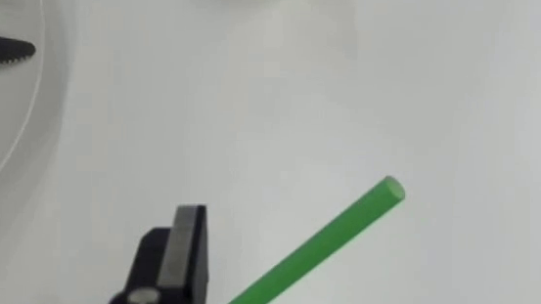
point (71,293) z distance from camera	353 mm
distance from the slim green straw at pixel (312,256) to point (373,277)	309 mm
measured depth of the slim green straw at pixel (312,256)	198 mm
